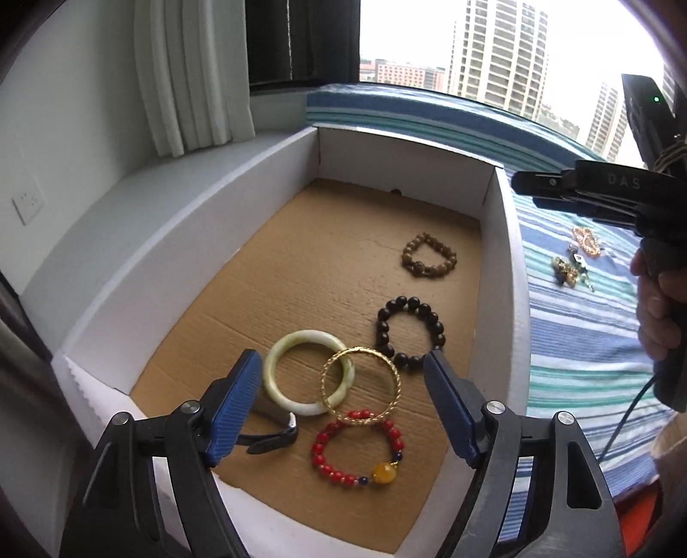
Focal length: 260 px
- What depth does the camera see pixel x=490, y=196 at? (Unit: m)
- 0.315 m.
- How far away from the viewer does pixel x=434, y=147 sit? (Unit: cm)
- 33.8 cm.
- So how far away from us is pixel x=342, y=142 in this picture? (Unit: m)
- 0.394 m.
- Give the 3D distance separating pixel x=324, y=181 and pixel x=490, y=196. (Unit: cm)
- 27.7 cm.
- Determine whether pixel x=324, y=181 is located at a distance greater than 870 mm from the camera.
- No.
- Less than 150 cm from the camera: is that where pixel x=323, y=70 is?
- Yes.
